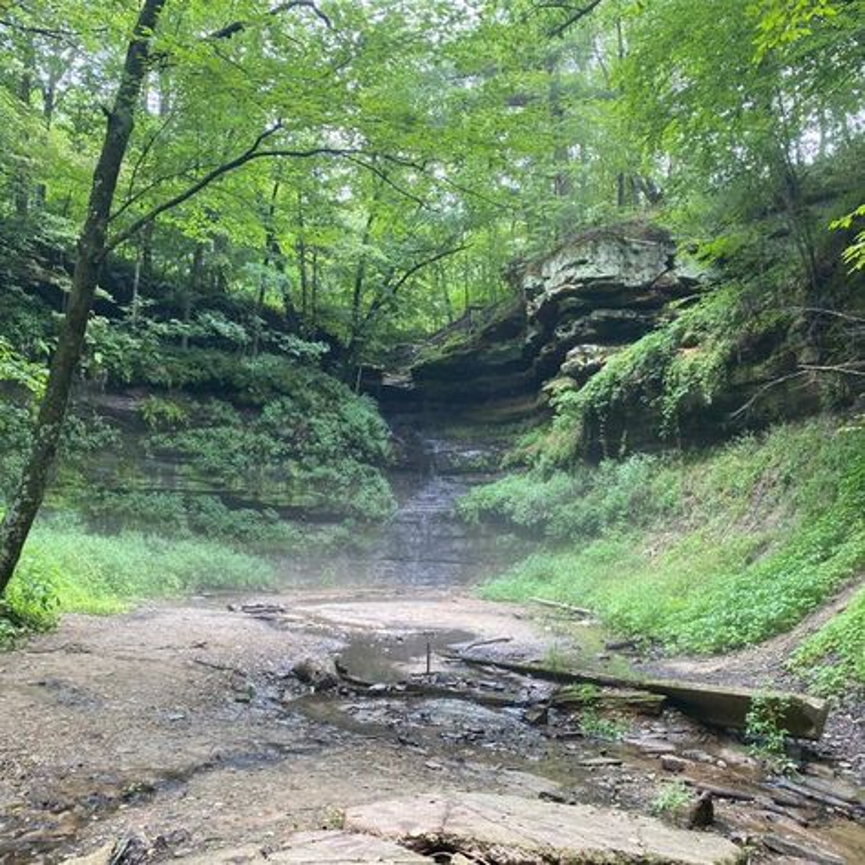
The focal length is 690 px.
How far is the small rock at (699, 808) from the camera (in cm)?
440.2
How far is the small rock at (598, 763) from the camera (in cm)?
572.3
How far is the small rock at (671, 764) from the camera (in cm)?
575.0
